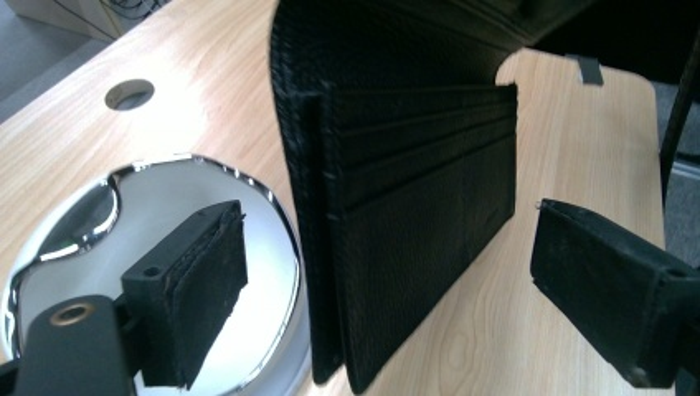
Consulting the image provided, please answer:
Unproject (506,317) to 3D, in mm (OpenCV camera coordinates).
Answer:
(108, 83, 248)

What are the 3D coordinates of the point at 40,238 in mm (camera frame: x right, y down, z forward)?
(-132, 17, 151)

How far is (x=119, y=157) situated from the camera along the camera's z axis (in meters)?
0.327

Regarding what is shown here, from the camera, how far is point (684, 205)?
1.041 m

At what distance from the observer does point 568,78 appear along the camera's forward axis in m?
0.390

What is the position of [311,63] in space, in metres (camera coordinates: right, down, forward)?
(-0.009, -0.032, 0.085)

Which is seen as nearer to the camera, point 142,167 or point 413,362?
point 142,167

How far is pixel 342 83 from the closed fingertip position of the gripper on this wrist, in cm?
4.5

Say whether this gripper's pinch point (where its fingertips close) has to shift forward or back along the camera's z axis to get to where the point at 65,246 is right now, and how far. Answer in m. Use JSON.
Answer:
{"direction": "forward", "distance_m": 0.036}

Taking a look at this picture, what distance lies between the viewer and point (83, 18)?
131.2 centimetres

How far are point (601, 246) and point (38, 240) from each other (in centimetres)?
20.0

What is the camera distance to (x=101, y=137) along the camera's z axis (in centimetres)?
34.0

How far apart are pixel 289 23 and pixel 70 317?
7.3 centimetres

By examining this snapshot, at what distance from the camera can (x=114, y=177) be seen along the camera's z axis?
0.562 ft

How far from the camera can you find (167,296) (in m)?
0.064

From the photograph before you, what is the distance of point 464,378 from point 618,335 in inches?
7.11

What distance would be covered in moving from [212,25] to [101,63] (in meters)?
0.133

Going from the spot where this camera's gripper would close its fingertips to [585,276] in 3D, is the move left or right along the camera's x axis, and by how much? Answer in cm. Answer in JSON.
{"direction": "right", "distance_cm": 4.2}

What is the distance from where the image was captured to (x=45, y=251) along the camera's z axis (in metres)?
0.148

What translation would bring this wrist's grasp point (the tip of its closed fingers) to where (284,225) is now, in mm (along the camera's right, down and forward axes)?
(-46, 8, 87)

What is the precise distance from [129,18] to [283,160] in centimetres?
135.6

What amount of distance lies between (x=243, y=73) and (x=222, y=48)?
0.056m

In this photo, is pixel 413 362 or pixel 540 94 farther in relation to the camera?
pixel 540 94

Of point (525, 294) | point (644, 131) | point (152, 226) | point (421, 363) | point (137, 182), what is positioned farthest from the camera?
point (644, 131)

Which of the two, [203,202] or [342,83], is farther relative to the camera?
[203,202]

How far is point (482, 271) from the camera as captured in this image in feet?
0.876

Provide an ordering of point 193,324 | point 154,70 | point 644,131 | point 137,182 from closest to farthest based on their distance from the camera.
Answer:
point 193,324 → point 137,182 → point 644,131 → point 154,70
